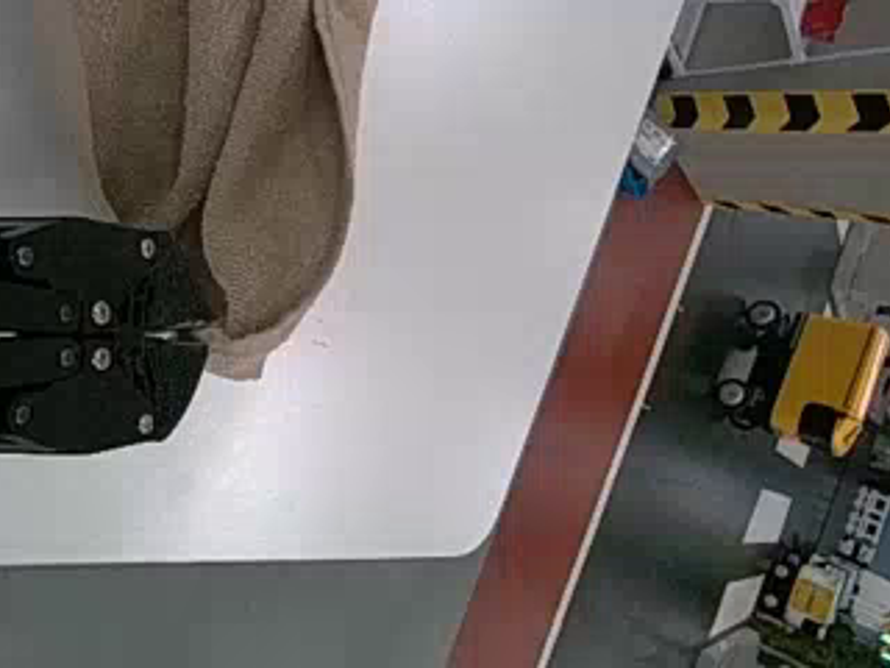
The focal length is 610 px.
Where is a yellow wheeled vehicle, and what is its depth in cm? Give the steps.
Location: (799, 374)
Edge pixels: (782, 436), (817, 316)
Apparent size = √((817 - 782)² + (436 - 316)²) = 125 px
True size ≈ 74.2 cm
Distance = focal length × true size / apparent size = 610 × 74.2 / 125 = 362.1 cm
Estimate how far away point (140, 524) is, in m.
0.31
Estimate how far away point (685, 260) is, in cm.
290.6
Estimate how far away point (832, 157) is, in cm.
207.4
